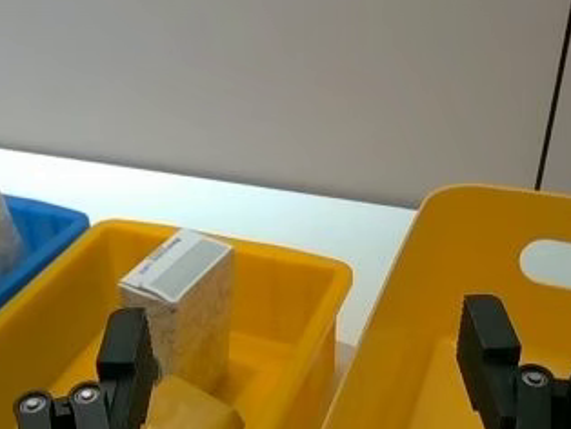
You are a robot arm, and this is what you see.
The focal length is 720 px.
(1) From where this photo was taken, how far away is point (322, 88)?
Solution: It's 60.6 centimeters away.
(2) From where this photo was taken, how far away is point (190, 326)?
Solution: It's 38.2 centimeters away.
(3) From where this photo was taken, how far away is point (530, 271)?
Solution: It's 55.2 centimeters away.
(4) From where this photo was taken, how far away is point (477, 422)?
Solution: It's 42.4 centimeters away.
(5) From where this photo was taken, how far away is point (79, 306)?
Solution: It's 46.4 centimeters away.
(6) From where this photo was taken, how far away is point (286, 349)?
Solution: It's 48.0 centimeters away.
